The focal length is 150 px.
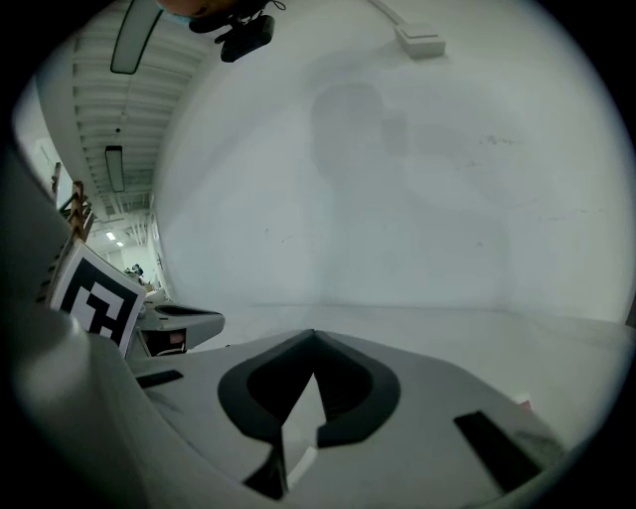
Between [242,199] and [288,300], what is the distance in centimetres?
35.5

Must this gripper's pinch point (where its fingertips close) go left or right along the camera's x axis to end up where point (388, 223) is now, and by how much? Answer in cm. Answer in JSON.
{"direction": "right", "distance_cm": 14.2}

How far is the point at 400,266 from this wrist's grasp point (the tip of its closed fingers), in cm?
23.4

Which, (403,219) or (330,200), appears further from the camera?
(330,200)

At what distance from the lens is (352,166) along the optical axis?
0.27 meters

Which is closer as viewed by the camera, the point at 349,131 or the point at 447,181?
the point at 447,181

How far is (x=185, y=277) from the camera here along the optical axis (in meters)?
0.98

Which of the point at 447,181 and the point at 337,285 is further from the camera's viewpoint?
the point at 337,285

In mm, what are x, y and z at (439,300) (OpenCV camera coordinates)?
(237, 91, 234)

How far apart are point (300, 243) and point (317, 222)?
7.0 centimetres

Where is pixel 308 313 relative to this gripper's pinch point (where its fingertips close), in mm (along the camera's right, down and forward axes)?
(-12, 86, 227)

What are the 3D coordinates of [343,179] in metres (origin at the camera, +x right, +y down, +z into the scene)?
(0.055, -0.154, 0.287)

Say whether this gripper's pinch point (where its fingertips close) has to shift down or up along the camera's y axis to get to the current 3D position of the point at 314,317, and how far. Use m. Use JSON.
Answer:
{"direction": "down", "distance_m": 0.087}

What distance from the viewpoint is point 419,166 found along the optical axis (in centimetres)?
21.2

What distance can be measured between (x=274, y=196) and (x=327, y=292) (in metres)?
0.29

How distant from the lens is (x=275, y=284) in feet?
1.44

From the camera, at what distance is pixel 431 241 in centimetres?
23.0

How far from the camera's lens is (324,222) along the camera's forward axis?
0.33 meters

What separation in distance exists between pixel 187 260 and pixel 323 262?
1081mm

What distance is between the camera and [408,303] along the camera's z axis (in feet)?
0.88

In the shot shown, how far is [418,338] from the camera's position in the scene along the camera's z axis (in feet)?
0.62

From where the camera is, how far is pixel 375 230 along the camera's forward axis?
279 mm

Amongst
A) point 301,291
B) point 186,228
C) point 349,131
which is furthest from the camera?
point 186,228

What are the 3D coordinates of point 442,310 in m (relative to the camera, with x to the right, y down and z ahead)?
(0.241, 0.109, 0.226)

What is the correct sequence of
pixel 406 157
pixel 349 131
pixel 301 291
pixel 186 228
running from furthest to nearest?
pixel 186 228, pixel 301 291, pixel 349 131, pixel 406 157

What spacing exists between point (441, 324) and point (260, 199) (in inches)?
20.28

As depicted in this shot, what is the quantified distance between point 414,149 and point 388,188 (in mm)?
89
